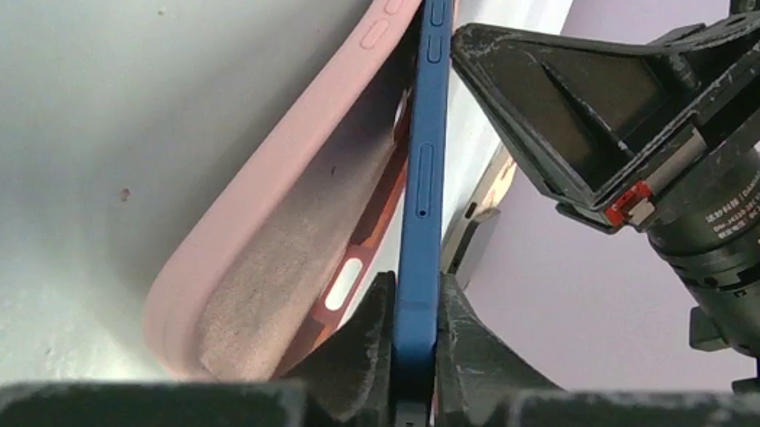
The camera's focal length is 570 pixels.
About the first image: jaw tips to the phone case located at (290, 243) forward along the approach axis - 1 centimetre
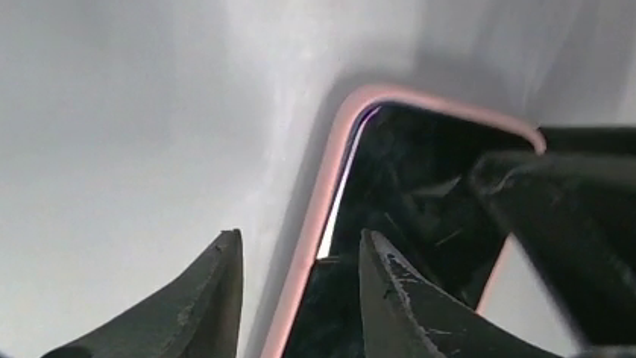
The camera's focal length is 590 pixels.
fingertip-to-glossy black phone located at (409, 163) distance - 6 centimetres
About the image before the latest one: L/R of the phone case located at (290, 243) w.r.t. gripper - Left
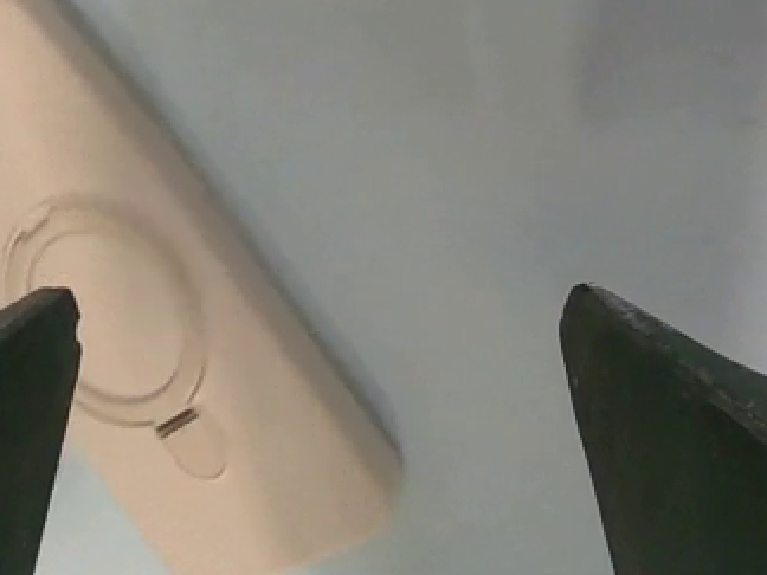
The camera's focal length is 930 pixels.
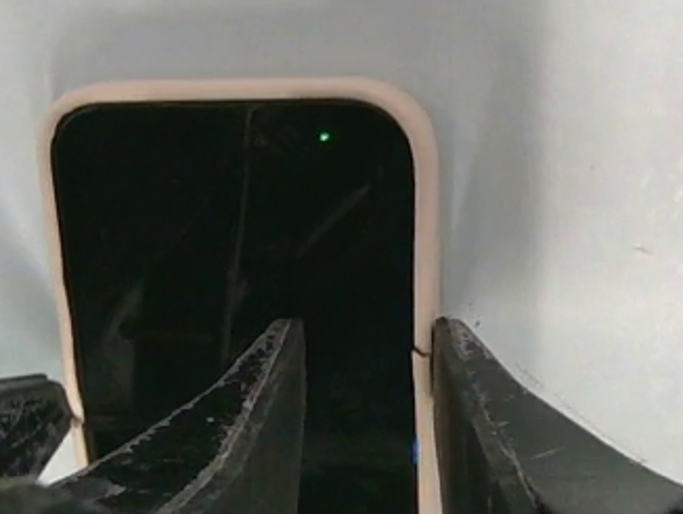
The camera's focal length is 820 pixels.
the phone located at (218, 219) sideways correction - Left by 3 centimetres
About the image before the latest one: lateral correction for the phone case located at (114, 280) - Left
